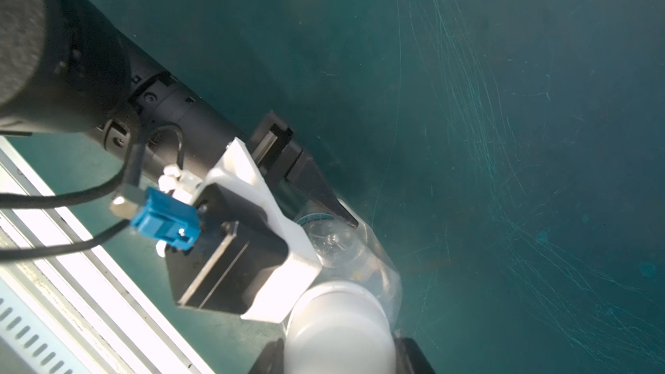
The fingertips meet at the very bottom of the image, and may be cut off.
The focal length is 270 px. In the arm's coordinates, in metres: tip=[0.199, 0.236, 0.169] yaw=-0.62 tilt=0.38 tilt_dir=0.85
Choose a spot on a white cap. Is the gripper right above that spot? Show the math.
White cap: at (338, 365)
Spot straight below the gripper: (331, 358)
Offset right in the picture ≈ 0.002 m
Offset up in the picture ≈ 0.004 m
Picture right, in the arm's axes = (cos(yaw), sin(yaw)) = (cos(-0.62), sin(-0.62)) = (0.814, -0.581)
Picture up, in the arm's axes = (-sin(yaw), cos(yaw)) = (0.581, 0.814)
Move = offset right × picture right + offset up × picture up = 0.002 × (0.814, -0.581) + 0.004 × (0.581, 0.814) = (0.004, 0.002) m
Target = tip + move = (0.199, 0.236) + (0.004, 0.002) = (0.203, 0.238) m
Distance to move = √(0.004² + 0.002²) = 0.004 m
Lined up (within 0.02 m)? 0.004 < 0.02, so yes
